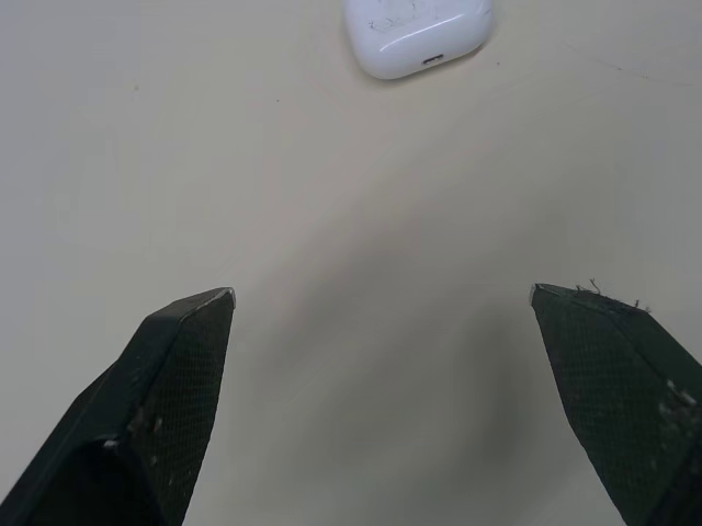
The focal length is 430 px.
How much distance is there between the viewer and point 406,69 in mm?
140

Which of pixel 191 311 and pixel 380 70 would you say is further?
pixel 380 70

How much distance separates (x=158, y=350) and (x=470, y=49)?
130mm

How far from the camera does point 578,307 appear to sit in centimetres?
8.2

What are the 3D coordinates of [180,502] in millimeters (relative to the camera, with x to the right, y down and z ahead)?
(-27, 37, 67)

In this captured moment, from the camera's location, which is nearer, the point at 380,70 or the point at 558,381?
the point at 558,381

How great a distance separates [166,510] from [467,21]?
0.474 ft

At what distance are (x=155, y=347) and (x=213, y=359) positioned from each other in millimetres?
18

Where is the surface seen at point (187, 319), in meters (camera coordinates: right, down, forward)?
(-0.028, 0.010, 0.074)

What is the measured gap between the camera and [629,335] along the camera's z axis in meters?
0.068

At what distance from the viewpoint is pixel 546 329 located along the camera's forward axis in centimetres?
9.4

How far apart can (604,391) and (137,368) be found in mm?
76

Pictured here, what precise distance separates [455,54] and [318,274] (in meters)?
0.084

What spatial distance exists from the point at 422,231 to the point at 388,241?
0.011m

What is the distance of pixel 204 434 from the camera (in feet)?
0.252

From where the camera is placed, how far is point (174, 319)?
0.240ft

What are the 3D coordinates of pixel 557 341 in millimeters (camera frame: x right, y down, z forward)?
(43, 16, 89)

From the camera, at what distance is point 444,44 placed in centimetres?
13.4

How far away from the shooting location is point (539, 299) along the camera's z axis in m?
0.097

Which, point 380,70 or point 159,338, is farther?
point 380,70

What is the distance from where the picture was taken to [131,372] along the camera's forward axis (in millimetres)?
63
